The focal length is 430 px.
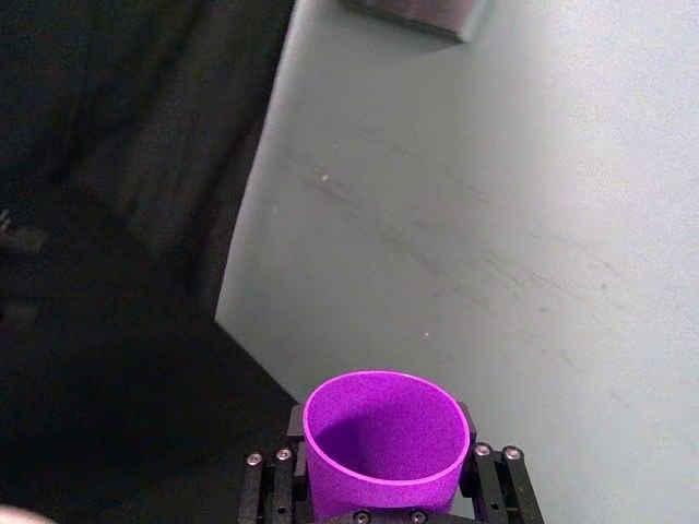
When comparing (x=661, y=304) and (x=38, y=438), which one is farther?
(x=661, y=304)

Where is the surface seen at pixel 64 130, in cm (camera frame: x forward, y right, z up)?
(71.7, -47.8, 22.3)

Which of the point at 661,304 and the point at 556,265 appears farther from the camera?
the point at 556,265

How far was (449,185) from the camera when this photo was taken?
0.691 m

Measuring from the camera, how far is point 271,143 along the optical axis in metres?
0.905

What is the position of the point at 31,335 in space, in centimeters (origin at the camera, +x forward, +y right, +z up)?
(42.2, -31.5, -7.2)

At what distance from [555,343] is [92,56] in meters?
0.839

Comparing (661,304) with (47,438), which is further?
(661,304)

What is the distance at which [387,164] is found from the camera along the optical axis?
0.752 metres

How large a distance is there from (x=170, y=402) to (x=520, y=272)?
1.624 feet

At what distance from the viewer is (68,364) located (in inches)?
16.17

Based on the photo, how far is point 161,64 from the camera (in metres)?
0.756

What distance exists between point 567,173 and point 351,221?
0.366m

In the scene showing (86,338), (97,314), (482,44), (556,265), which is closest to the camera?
(86,338)

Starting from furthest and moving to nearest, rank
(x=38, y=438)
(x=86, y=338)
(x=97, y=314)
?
(x=97, y=314) > (x=86, y=338) > (x=38, y=438)

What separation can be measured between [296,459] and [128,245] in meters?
0.612

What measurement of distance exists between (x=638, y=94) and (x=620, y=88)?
0.022 m

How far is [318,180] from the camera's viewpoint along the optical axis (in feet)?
2.748

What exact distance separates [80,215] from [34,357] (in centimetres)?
33.9

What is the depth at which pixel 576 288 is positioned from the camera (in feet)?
1.949

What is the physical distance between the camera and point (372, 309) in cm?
77.9

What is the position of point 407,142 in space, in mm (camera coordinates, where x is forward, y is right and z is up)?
(730, 100, 205)

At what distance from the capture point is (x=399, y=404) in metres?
0.155
